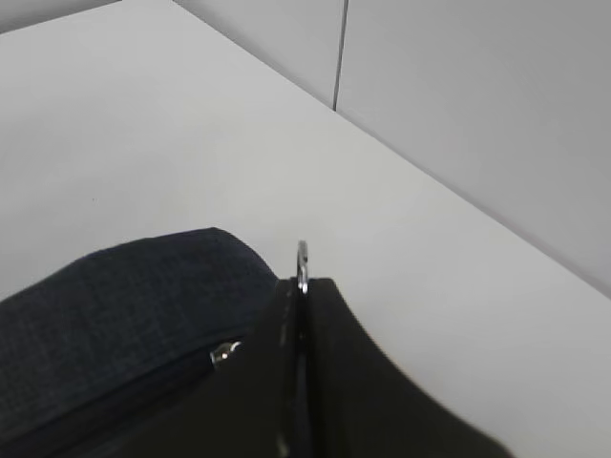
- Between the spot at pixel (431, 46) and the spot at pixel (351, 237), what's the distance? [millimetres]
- 185 millimetres
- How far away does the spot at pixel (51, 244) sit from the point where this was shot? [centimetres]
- 40.4 centimetres
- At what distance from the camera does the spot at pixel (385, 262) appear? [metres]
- 0.406 metres
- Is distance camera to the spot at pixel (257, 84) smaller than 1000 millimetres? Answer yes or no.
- yes
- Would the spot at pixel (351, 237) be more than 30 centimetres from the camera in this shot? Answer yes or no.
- yes
